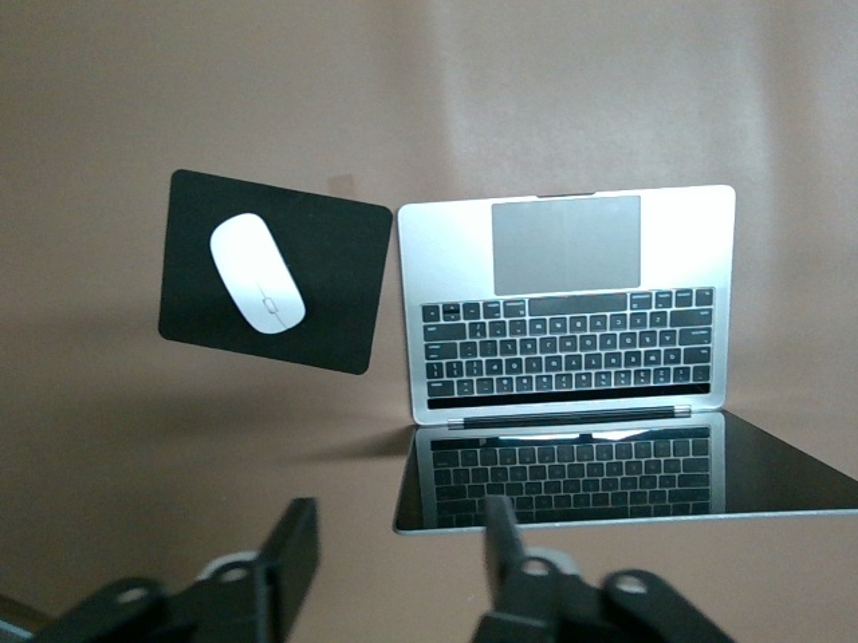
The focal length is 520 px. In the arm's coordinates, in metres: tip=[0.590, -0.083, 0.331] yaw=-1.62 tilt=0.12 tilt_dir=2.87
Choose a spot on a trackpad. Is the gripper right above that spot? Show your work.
Trackpad: at (555, 244)
Spot straight below the gripper: (431, 321)
Gap right in the image ≈ 0.114 m
Gap up in the image ≈ 0.070 m
Image right, in the arm's axes = (cos(yaw), sin(yaw)) = (cos(-1.62), sin(-1.62)) = (-0.049, -0.999)
Image up, in the arm's axes = (-sin(yaw), cos(yaw)) = (0.999, -0.049)
Move = gap right * image right + gap up * image up = 0.114 * (-0.049, -0.999) + 0.070 * (0.999, -0.049) = (0.064, -0.117) m
Target = tip + move = (0.590, -0.083) + (0.064, -0.117) = (0.654, -0.200) m
Length of the move = sqrt(0.064^2 + (-0.117)^2) = 0.133 m
Lined up (within 0.02 m)? 0.133 >= 0.02, so no
